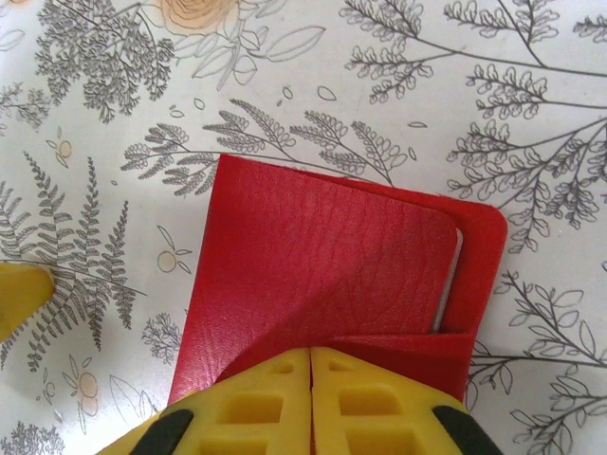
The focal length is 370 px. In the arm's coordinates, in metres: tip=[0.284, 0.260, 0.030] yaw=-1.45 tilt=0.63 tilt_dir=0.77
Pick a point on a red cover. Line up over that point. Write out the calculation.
Red cover: at (306, 255)
Spot straight below the gripper: (335, 348)
Gap right in the picture: about -0.003 m
Gap up in the picture: about 0.028 m
Picture right, in the arm's axes = (cos(yaw), sin(yaw)) = (cos(-1.45), sin(-1.45)) = (0.121, -0.993)
Picture up, in the arm's axes = (-sin(yaw), cos(yaw)) = (0.993, 0.121)
Move = gap right * picture right + gap up * picture up = -0.003 * (0.121, -0.993) + 0.028 * (0.993, 0.121) = (0.027, 0.006) m
Target = tip + move = (0.284, 0.260) + (0.027, 0.006) = (0.311, 0.266) m
Length of the move = sqrt(0.027^2 + 0.006^2) = 0.028 m
Already lined up (within 0.02 m)? 0.028 >= 0.02, so no
